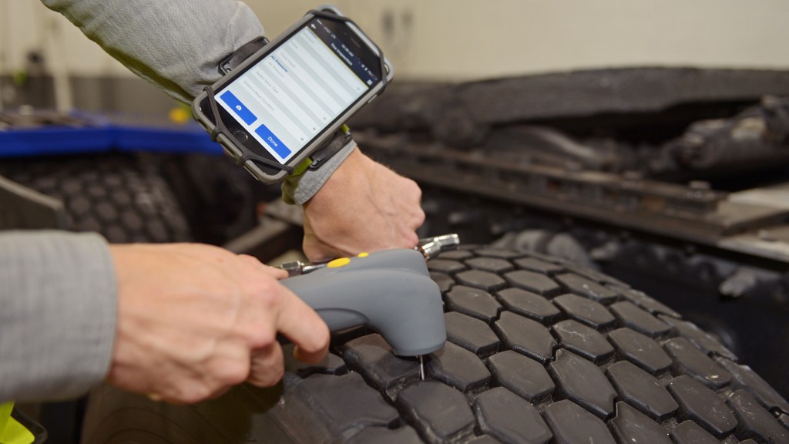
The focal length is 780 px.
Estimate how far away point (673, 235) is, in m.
0.73
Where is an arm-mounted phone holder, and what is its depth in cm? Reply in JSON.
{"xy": [256, 158], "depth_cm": 53.8}
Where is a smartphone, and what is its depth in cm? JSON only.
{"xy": [294, 93], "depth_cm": 57.5}
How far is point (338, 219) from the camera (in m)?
0.58
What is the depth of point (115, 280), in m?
0.35
